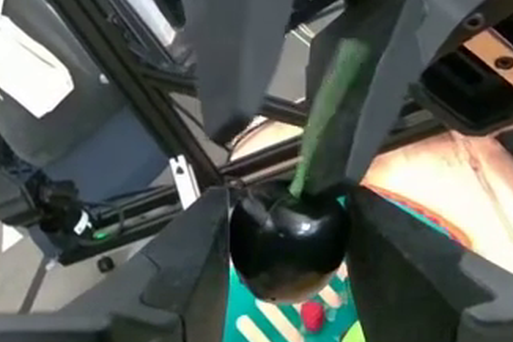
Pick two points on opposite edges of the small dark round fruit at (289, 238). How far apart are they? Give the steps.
True span ≈ 2.1 cm
Opposite edges: (289, 193), (289, 301)
Span in pixels = 301 − 193 = 108 px
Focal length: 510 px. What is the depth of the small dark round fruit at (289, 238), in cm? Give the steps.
Depth = focal length × true span / span in pixels = 510 × 2.1 / 108 = 9.9 cm
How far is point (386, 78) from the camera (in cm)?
11.9
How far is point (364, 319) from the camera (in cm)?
9.1
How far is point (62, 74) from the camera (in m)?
1.786
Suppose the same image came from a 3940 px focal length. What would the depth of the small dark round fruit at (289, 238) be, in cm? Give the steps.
Depth = focal length × true span / span in pixels = 3940 × 2.1 / 108 = 76.6 cm
